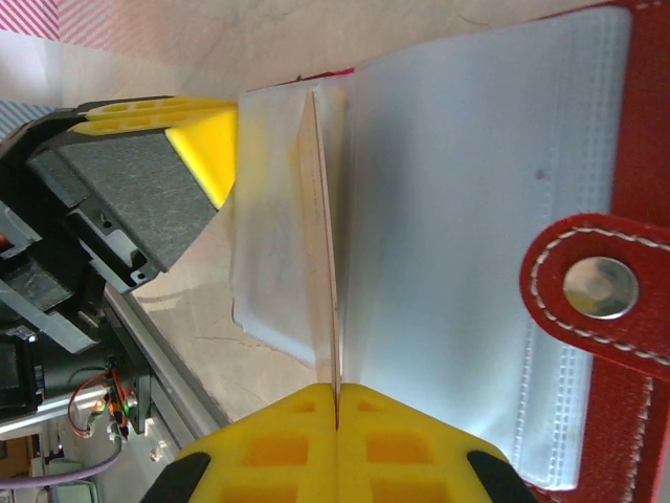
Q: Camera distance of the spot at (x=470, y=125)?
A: Maybe 0.084 metres.
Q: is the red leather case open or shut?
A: it's open, with its clear sleeves showing.
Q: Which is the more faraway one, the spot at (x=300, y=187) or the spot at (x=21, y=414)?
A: The spot at (x=21, y=414) lies farther out.
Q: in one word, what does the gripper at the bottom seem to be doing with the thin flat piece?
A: gripping
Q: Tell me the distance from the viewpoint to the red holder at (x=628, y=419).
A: The depth is 0.071 metres.
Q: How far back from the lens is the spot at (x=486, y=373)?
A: I'd say 0.088 metres.
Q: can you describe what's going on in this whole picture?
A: a red leather case with white stitching, a metal snap and clear plastic sleeves lies open on a beige surface. yellow gripper fingers at the bottom are pinching a thin, tan, card-like piece that stands on edge over the sleeves. another robot gripper with yellow fingers reaches in from the left, with metal rails and wiring below it.
